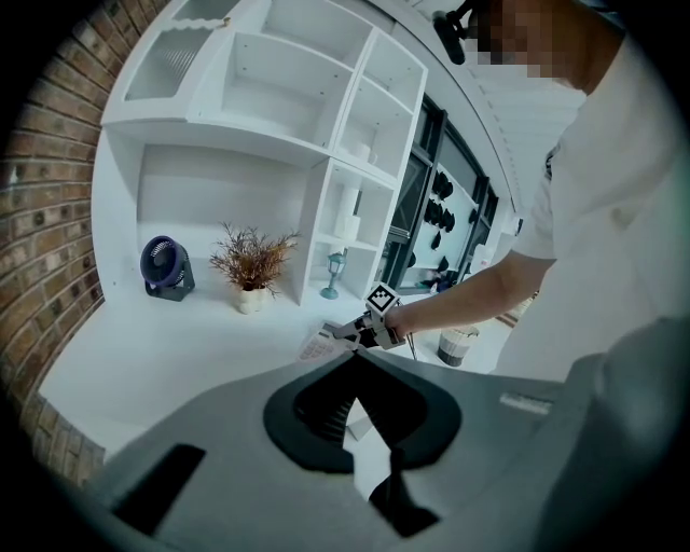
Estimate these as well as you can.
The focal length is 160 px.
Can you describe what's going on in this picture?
A fisheye view past a gripper's jaws shows a person in a white shirt reaching over a white desk with shelves, a small fan and a potted plant, beside a brick wall.
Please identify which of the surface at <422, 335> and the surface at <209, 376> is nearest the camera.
The surface at <209, 376>.
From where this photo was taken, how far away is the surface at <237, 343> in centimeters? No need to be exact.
Approx. 33 cm.
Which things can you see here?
Small fan, potted dried plant, lantern, shelves, basket, grippers, a person
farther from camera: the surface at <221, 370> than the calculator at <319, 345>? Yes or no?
No.
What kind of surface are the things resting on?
A white desktop
